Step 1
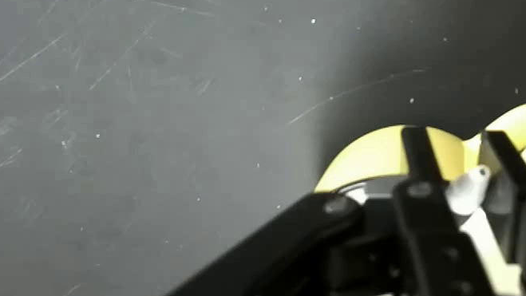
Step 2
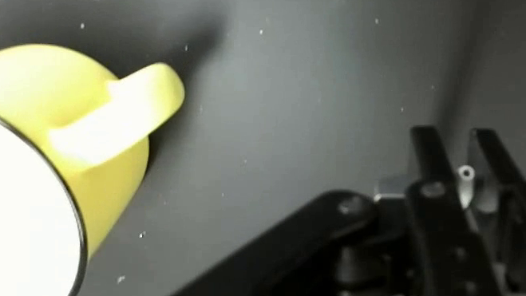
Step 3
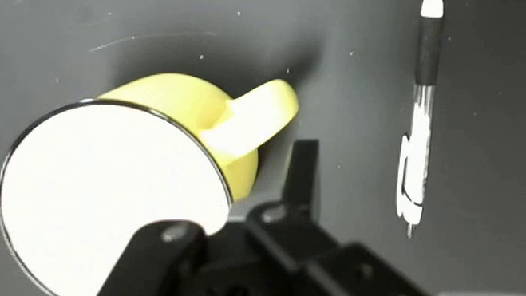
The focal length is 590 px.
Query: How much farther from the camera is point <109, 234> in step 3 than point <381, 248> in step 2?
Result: 5 inches.
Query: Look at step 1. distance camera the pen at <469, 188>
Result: Approx. 6 inches.
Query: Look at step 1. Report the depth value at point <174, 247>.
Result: Approx. 12 inches.
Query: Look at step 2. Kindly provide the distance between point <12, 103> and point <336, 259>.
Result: Approx. 5 inches.
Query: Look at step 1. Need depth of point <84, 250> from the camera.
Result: Approx. 13 inches.
